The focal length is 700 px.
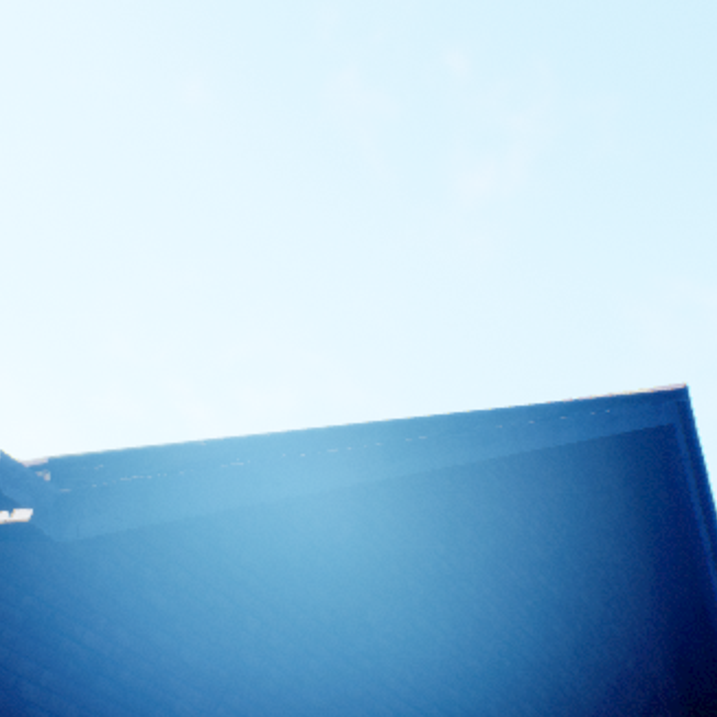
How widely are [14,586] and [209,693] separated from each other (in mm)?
1251

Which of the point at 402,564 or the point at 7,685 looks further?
the point at 402,564

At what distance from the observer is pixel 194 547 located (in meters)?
3.59

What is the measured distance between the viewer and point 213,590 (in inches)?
143

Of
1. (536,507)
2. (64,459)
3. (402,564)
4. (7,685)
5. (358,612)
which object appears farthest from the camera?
(536,507)

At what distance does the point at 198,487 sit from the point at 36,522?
0.78 m

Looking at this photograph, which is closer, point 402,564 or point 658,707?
point 402,564

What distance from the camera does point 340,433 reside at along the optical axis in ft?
12.3

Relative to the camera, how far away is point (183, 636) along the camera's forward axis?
3.43 m

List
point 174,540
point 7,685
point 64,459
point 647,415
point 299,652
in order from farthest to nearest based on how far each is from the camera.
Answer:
point 647,415
point 299,652
point 174,540
point 7,685
point 64,459

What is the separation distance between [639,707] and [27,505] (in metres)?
6.94

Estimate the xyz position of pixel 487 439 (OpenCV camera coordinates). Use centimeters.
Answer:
(84, 58, 498)

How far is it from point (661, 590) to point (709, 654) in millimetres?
818

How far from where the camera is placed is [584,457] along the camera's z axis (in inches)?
285

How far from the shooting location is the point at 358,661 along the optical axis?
4.38 m

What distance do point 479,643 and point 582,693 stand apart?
1.68 metres

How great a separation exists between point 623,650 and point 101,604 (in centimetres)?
577

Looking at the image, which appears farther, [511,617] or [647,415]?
[647,415]

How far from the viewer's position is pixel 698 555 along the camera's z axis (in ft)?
25.3

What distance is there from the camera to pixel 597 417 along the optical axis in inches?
249

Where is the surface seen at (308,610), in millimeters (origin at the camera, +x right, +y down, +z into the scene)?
(-317, 1538, 4129)

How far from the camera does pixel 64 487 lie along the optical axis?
249cm

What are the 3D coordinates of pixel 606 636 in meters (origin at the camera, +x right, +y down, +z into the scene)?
(2.28, 2.68, 6.95)
